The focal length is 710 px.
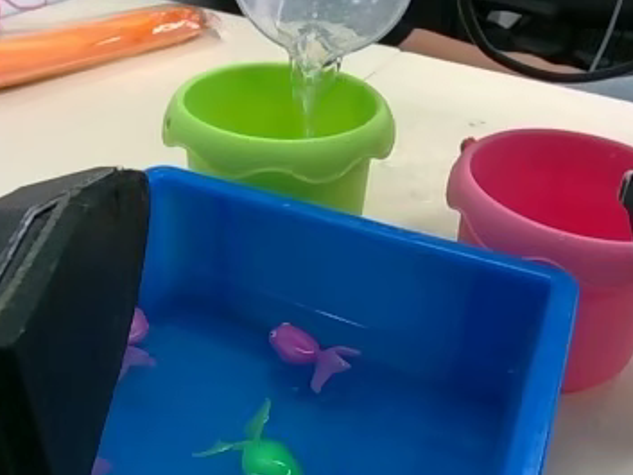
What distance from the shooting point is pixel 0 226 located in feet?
0.23

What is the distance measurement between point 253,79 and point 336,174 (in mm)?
106

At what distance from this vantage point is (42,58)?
0.63 metres

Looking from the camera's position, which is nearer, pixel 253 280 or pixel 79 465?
pixel 79 465

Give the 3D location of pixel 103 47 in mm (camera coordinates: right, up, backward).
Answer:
(-203, 181, -667)

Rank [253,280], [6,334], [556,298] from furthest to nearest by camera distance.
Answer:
1. [253,280]
2. [556,298]
3. [6,334]

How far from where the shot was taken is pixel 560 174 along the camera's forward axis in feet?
1.15

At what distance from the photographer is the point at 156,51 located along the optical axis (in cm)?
73.2

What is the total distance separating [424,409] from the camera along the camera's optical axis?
11.62 inches

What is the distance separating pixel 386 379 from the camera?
31.0 centimetres

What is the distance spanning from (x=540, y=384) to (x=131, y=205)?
0.17 m

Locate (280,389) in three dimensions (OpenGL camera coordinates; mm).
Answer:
(-16, -65, -304)

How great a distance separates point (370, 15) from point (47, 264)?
0.32 meters

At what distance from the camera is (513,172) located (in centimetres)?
34.7

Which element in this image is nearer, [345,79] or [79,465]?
[79,465]

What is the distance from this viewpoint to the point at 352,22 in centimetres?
36.9

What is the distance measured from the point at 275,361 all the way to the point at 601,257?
148 millimetres

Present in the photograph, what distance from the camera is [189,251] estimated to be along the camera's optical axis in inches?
13.21

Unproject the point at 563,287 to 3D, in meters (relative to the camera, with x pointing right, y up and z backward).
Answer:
(0.095, -0.019, -0.265)

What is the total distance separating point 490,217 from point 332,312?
84mm

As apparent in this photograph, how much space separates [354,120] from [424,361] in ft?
0.48

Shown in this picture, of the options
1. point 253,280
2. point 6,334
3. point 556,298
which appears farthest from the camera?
point 253,280

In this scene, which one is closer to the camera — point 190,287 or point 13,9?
point 190,287
